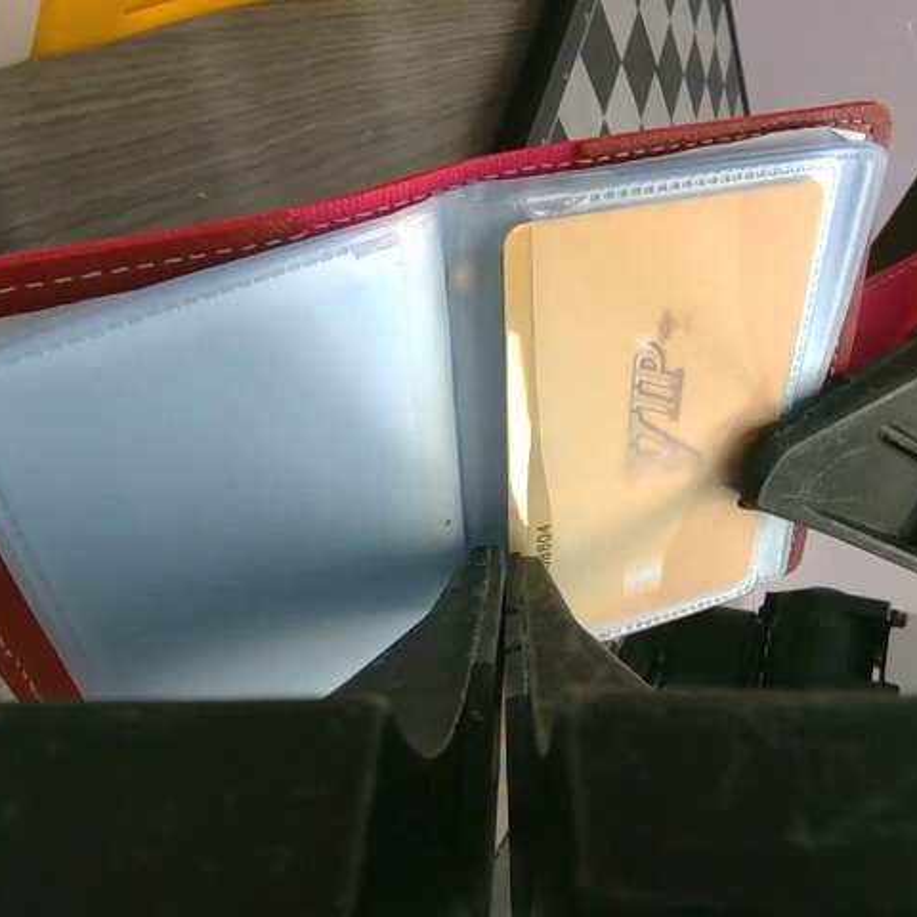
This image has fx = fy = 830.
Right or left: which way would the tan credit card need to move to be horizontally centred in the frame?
left
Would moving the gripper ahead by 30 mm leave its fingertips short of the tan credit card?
no
